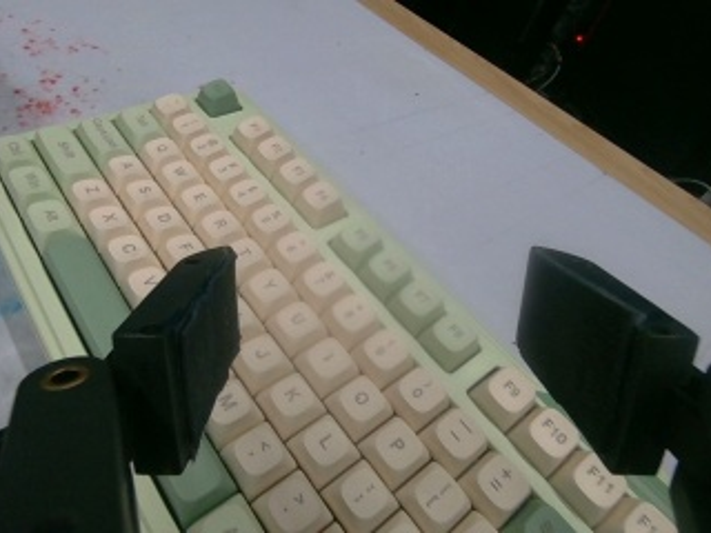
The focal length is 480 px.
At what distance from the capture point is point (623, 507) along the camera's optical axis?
0.504 feet

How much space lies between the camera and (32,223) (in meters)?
0.184

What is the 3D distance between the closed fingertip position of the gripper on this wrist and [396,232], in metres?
0.164

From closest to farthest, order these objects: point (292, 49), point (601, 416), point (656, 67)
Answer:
point (601, 416) → point (292, 49) → point (656, 67)

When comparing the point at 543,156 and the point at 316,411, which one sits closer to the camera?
the point at 316,411

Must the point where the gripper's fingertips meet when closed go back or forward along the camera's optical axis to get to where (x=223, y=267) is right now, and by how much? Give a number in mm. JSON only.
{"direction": "back", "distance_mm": 21}

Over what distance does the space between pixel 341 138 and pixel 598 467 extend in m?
0.240

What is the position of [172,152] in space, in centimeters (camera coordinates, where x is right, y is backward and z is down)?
(-8.7, -22.6, -5.4)

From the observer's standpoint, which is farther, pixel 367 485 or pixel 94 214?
pixel 94 214

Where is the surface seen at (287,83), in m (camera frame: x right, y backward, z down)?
(-0.050, -0.355, -0.136)

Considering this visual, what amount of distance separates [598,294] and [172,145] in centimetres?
20.5

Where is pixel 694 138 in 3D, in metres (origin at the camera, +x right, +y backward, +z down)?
(0.981, -1.419, -0.371)

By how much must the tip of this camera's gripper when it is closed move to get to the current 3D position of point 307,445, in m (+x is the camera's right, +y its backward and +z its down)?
(-0.020, -0.038, 0.049)

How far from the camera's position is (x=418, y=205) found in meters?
0.294

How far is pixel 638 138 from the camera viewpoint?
1.539m

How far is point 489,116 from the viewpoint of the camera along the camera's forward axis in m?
0.392

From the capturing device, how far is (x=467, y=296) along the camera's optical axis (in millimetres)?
254

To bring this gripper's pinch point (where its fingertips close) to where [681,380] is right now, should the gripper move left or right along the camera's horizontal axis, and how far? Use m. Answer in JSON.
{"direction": "right", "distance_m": 0.042}

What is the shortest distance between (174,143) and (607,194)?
0.968 feet

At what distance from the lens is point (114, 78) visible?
308mm

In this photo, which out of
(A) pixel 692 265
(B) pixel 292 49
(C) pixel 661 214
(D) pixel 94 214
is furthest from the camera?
(B) pixel 292 49

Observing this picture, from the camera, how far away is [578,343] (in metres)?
0.086

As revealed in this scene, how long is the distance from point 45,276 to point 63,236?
0.017 metres

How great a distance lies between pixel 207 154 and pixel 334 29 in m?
0.268

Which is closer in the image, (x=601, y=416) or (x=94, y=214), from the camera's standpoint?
(x=601, y=416)

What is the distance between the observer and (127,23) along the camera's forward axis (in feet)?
1.171

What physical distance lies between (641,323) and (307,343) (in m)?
0.121
